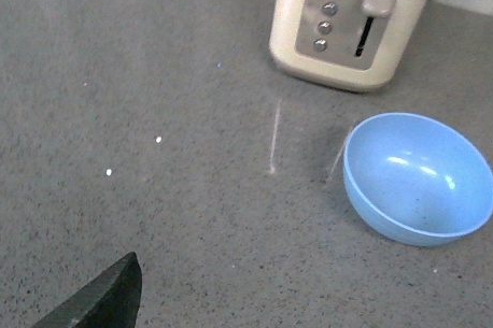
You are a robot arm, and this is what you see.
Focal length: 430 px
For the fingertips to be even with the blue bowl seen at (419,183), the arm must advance 28.3 cm.
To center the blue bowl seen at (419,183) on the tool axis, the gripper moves 13.3 cm right and 14.3 cm down.
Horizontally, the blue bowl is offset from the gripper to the right.
